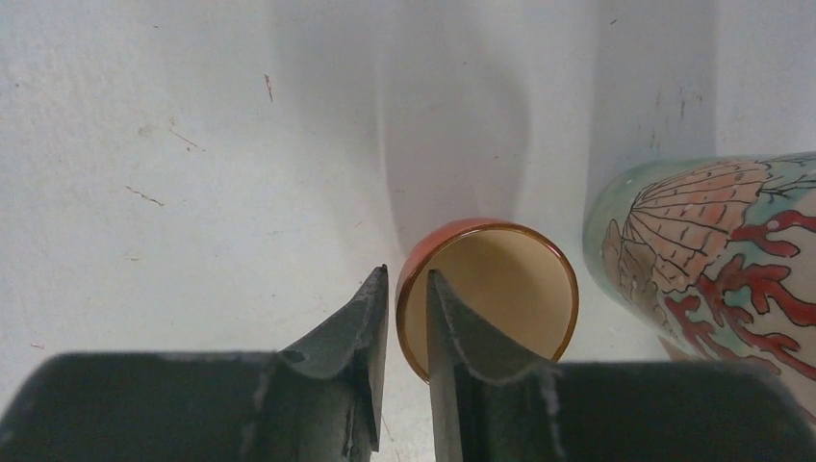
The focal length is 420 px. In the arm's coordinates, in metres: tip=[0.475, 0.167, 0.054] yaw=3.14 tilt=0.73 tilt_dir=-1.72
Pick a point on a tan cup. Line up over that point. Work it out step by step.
Tan cup: pixel (505, 269)
Going straight down, the gripper lands at: (407, 278)
Gap right in the picture ≈ 0.036 m
Gap up in the picture ≈ 0.002 m
Picture right, in the arm's axes = (cos(yaw), sin(yaw)) = (cos(3.14), sin(3.14)) = (-1.000, 0.002)
Picture up, in the arm's axes = (-sin(yaw), cos(yaw)) = (-0.002, -1.000)
Move = gap right × picture right + gap up × picture up = 0.036 × (-1.000, 0.002) + 0.002 × (-0.002, -1.000) = (-0.036, -0.002) m
New position = tip + move = (0.475, 0.167) + (-0.036, -0.002) = (0.439, 0.165) m
Length of the move = √((-0.036)² + (-0.002)²) = 0.036 m
Lined up already (within 0.02 m)? 0.036 ≥ 0.02, so no
